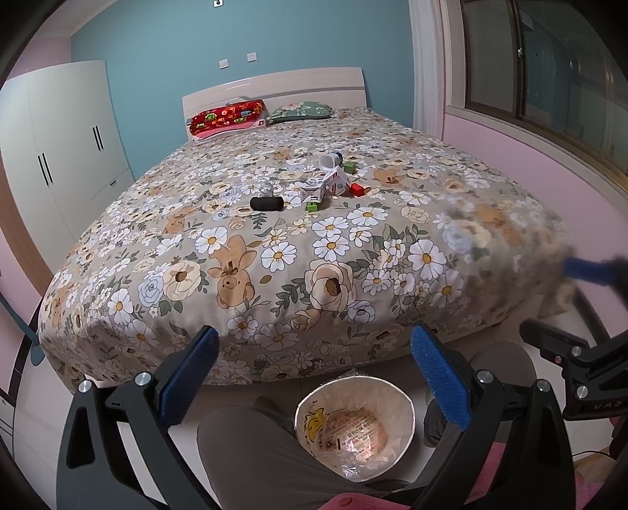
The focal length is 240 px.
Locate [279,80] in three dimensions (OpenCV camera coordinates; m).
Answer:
(-0.351, -1.701, 1.777)

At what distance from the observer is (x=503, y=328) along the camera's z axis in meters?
0.77

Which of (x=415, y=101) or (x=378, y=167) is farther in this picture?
(x=415, y=101)

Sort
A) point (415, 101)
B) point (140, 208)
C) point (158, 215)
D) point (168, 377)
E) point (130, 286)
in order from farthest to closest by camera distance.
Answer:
point (415, 101), point (140, 208), point (158, 215), point (130, 286), point (168, 377)

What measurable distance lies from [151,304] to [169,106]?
2.47m

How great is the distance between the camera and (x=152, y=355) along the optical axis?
15.95 inches

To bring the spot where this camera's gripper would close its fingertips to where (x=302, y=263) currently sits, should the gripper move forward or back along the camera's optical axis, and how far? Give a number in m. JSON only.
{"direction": "forward", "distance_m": 0.277}

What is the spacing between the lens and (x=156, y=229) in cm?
57.8

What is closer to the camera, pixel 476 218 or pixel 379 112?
pixel 476 218

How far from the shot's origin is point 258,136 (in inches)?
56.10

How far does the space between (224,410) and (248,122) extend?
1.93m

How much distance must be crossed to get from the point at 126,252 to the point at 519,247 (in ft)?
3.23

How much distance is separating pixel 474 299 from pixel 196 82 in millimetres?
2679

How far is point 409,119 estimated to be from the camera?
83.67 inches

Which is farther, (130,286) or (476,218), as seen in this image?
(476,218)

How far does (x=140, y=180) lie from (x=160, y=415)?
1.56m

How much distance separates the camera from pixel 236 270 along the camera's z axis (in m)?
0.42

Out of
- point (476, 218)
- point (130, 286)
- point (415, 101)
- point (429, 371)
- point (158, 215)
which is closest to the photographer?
point (429, 371)

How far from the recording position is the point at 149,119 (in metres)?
1.76

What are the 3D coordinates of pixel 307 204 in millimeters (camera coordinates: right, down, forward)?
(-21, -131, 548)

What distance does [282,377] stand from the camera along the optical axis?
50.7 cm

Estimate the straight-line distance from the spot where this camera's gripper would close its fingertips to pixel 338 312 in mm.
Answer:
283

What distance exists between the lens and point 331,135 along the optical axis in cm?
118.4

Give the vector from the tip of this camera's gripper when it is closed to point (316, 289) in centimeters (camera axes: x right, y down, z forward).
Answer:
(0.0, 1.2, 26.5)

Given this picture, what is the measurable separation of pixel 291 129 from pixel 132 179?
208.9 centimetres

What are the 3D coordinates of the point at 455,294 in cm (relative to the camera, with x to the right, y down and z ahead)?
(27.1, 6.5, 41.1)

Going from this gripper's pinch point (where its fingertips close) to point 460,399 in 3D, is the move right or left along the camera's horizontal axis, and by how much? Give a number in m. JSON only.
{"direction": "right", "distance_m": 0.050}
